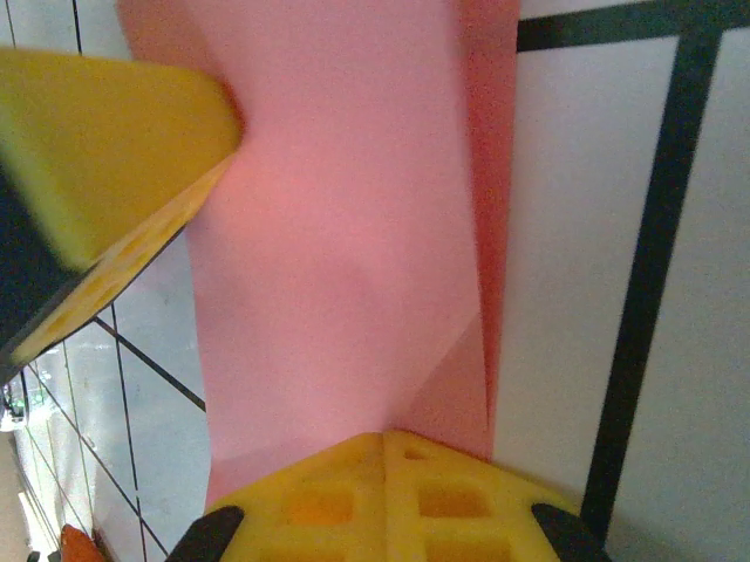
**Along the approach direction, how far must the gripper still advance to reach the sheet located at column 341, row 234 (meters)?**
0.014

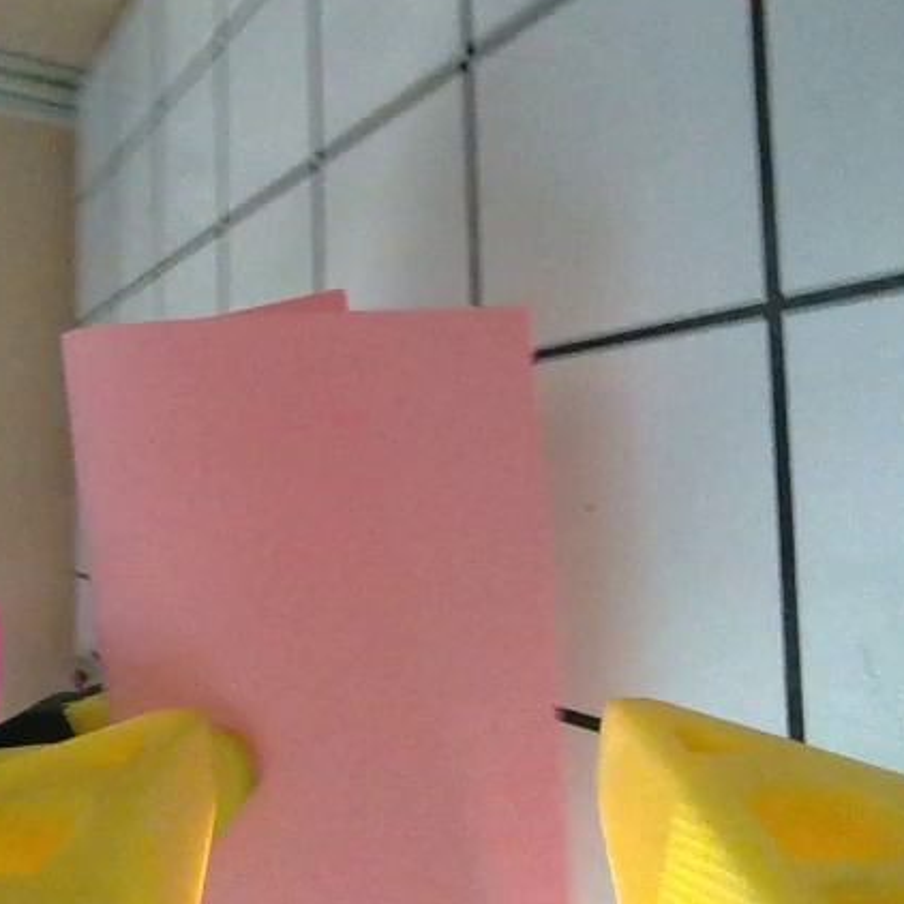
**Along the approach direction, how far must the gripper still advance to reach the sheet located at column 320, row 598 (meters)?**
0.082

